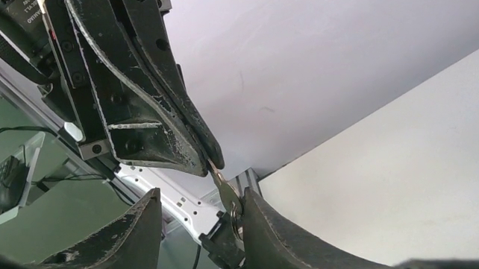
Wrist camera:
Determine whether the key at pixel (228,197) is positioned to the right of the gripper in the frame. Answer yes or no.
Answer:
yes
